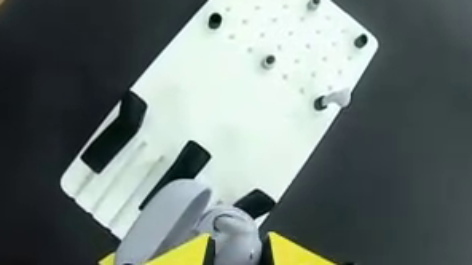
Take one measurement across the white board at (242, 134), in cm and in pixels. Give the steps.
True span ≈ 16.0 cm
Endpoints: (154, 59), (294, 178)
Span in pixels = √((294 − 154)² + (178 − 59)²) = 184 px
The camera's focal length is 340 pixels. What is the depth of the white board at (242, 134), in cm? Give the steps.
Distance from the camera = focal length × true span ÷ span in pixels = 340 × 16.0 ÷ 184 = 29.6 cm
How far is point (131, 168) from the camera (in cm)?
26.6
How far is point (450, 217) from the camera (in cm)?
31.9
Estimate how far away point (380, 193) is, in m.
0.307
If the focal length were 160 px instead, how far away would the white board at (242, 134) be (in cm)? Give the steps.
Distance from the camera = focal length × true span ÷ span in pixels = 160 × 16.0 ÷ 184 = 13.9 cm
